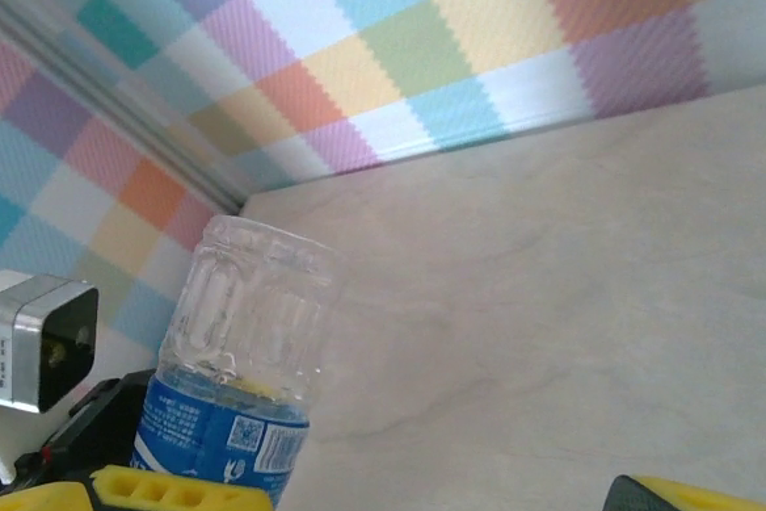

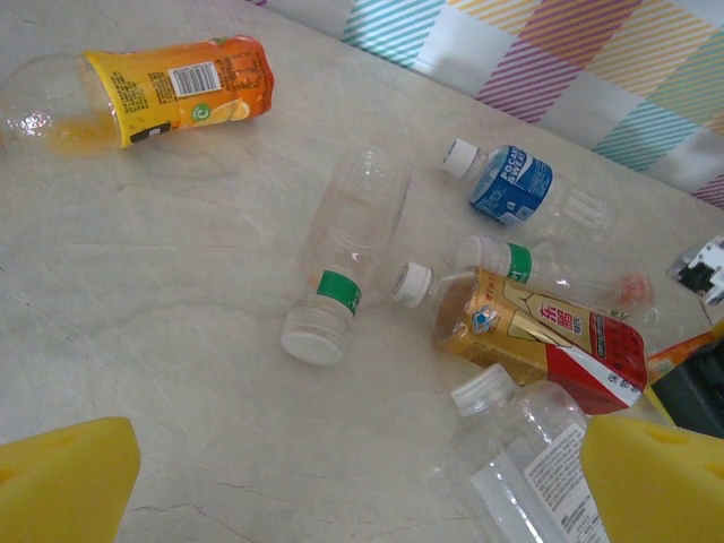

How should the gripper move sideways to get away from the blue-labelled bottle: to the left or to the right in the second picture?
left

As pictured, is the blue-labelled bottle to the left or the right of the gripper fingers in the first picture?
left

